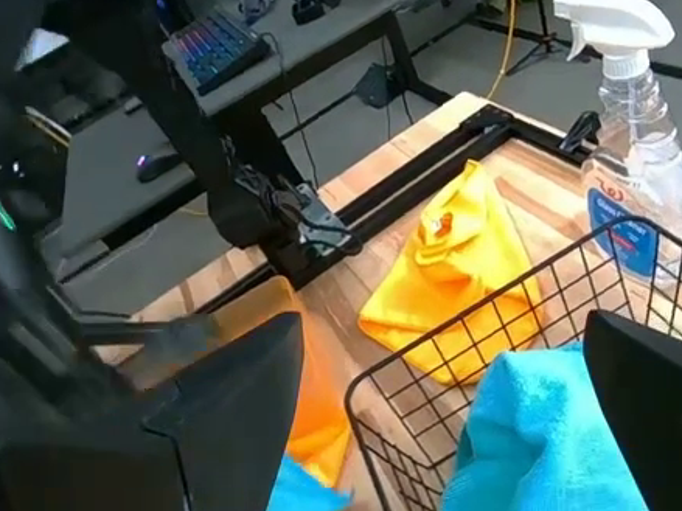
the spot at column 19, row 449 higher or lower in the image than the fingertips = lower
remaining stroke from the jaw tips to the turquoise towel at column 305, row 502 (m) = 0.230
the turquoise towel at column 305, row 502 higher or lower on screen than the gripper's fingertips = lower
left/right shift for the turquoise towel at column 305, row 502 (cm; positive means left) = 9.5
